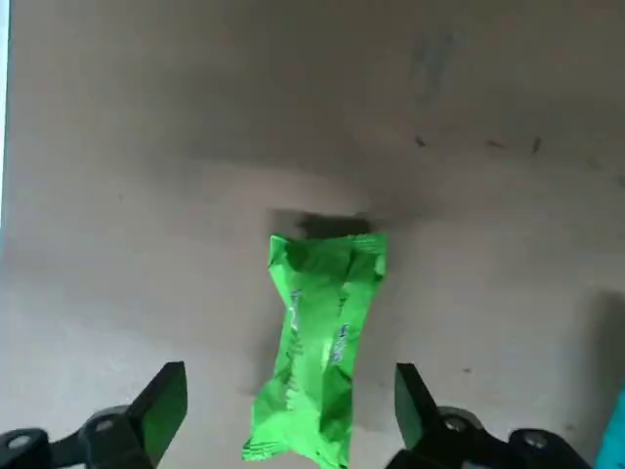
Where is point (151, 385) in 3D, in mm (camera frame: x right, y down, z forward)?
(-52, 48, 120)

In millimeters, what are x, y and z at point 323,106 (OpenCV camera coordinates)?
(5, -70, 203)

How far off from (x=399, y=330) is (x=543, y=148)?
0.383 ft

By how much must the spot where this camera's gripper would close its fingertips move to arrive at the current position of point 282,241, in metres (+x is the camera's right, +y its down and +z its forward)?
(-0.008, -0.052, 0.040)

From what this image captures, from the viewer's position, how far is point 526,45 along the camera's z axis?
18.2cm

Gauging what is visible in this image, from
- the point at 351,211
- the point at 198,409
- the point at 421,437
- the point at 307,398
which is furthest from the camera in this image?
the point at 198,409

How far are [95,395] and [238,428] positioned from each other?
0.100 metres

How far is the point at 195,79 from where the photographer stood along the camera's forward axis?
0.709 ft

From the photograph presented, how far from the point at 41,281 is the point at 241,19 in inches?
8.21

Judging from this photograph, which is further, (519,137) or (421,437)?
(519,137)

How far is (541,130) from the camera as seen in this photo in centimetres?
18.3

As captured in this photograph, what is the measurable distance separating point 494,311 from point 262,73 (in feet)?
0.581

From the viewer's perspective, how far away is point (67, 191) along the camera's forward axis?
0.238 m

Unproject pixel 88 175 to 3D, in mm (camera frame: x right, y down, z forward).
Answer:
(-141, -38, 235)

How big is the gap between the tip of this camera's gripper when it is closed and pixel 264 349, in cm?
6.8

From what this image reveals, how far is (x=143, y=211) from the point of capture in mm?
228

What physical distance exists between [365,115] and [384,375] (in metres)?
0.141

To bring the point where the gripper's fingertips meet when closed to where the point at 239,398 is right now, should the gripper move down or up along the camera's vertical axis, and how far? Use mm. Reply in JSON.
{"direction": "down", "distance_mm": 42}

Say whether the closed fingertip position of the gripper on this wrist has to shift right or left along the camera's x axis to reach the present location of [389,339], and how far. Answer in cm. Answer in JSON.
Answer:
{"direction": "right", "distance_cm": 4.9}

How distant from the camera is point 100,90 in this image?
9.02 inches

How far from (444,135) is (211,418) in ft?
0.692

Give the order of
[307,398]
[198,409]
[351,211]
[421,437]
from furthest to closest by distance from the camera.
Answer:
[198,409]
[351,211]
[307,398]
[421,437]

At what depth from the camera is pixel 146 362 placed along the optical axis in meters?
0.235

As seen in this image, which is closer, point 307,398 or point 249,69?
point 307,398

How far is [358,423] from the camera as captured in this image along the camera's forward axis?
0.212 m

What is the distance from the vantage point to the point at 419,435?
105 millimetres
